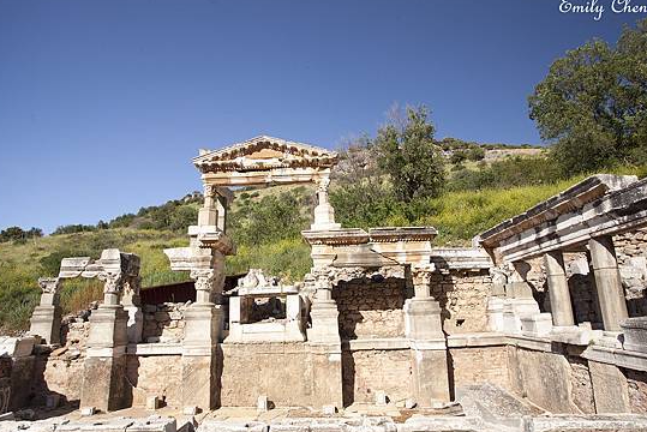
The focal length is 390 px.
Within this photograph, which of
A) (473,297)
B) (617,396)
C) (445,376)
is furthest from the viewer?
(473,297)

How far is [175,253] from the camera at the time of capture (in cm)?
1102

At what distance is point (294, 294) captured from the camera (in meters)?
10.6

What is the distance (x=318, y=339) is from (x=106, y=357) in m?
5.40

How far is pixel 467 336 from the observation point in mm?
10094

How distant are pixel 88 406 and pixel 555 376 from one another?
1083 cm

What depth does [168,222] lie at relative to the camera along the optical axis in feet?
147

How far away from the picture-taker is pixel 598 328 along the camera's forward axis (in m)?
8.64

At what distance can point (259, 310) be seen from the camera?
12.3 metres

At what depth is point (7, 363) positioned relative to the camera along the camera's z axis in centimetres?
996

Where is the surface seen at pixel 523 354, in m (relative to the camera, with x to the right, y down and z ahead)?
(4.80, 3.33, 9.25)

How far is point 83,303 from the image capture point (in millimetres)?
15780

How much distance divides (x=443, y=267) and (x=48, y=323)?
11.6 m

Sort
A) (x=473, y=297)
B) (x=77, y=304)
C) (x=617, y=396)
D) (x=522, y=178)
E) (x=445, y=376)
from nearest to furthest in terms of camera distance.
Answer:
(x=617, y=396) < (x=445, y=376) < (x=473, y=297) < (x=77, y=304) < (x=522, y=178)

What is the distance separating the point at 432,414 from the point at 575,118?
78.5 ft

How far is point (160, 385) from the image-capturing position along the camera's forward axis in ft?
33.3

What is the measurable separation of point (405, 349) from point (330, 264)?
2957 mm

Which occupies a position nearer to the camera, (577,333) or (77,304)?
(577,333)

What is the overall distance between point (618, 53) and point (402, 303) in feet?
80.3

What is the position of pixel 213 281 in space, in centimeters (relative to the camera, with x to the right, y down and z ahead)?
(-302, 179, 1061)

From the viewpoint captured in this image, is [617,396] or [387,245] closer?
[617,396]

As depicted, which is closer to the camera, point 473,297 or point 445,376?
point 445,376

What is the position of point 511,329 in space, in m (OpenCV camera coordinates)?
(4.84, 2.92, 9.94)
